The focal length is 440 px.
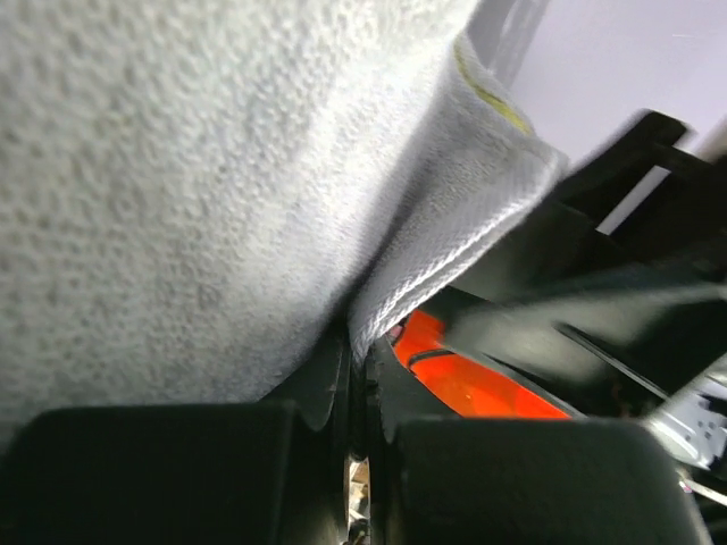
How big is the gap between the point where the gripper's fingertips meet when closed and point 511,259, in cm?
7.7

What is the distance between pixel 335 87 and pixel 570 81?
0.55 metres

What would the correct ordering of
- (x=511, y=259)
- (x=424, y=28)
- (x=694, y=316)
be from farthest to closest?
(x=511, y=259) > (x=694, y=316) > (x=424, y=28)

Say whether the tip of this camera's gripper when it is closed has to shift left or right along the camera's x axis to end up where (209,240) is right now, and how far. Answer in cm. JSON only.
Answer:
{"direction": "left", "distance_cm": 2.2}

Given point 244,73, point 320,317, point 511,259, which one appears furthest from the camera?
point 511,259

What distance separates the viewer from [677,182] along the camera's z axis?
0.592 ft

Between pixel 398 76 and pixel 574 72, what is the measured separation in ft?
1.71

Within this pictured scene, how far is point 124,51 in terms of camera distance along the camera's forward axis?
4.7 centimetres

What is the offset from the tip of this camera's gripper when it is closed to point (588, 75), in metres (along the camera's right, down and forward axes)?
(0.263, -0.255, 0.363)

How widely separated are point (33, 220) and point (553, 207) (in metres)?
0.17

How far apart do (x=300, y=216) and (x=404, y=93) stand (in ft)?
0.14

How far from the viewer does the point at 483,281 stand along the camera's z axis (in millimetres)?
186

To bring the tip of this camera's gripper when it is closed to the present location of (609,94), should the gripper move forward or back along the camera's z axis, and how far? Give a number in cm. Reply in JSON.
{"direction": "forward", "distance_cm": 36.7}

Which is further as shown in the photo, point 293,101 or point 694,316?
point 694,316

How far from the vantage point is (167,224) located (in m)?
0.06

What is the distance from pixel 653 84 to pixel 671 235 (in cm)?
42.9

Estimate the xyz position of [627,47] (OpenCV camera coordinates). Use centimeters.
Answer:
(28.7, -25.2, 47.9)

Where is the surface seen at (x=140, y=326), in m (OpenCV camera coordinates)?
(-0.032, 0.007, 0.064)

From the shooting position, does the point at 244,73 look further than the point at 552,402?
No

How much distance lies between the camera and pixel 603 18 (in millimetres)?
472

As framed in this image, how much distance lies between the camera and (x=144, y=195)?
0.183 feet

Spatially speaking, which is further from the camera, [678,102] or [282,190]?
[678,102]

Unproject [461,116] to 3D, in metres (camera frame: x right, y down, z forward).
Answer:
(0.028, -0.047, 0.130)

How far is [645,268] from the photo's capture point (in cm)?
13.8

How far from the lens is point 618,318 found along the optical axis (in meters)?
0.14

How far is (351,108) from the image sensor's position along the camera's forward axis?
0.280 feet

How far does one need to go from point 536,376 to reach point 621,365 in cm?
2.7
